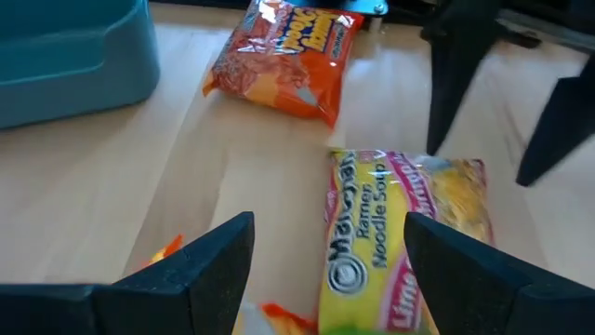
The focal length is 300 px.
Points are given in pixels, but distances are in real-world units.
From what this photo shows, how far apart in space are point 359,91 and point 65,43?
0.968ft

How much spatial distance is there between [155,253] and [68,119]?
153 millimetres

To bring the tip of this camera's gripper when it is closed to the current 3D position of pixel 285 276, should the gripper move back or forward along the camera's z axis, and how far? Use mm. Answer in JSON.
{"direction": "forward", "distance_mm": 83}

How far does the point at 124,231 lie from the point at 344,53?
23.0cm

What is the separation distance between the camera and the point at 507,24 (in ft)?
0.509

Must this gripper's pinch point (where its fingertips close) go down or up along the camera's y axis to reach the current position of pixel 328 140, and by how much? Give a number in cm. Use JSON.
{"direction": "up", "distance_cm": 4.4}

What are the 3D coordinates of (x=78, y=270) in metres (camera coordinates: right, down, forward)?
(-0.141, 0.064, 0.190)

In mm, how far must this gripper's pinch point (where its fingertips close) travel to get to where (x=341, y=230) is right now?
77

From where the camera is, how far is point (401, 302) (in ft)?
0.517

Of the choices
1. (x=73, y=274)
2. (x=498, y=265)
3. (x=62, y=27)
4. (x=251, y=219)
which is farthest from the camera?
(x=62, y=27)

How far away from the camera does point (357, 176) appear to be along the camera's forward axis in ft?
0.669

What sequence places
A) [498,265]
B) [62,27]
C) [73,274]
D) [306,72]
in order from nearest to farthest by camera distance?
[498,265] < [73,274] < [306,72] < [62,27]

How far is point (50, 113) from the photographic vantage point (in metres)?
0.238

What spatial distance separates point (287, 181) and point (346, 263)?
83 mm

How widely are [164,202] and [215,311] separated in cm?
16.6

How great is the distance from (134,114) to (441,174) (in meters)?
0.251

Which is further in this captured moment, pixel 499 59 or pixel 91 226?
pixel 499 59

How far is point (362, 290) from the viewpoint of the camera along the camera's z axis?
0.162 m

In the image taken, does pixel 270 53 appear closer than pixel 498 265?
No

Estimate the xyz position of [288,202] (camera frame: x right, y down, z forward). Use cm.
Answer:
(-0.8, 2.3, 22.1)

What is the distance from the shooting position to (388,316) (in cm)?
15.5

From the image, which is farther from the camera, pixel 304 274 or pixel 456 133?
pixel 456 133

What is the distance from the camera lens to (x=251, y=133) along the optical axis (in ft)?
0.835

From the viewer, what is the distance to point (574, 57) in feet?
1.069

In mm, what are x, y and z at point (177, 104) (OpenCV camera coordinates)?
(-110, -59, 268)

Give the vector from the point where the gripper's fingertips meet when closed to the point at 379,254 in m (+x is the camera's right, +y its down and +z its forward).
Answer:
(0.035, 0.029, 0.062)

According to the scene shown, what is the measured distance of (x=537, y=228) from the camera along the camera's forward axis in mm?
217
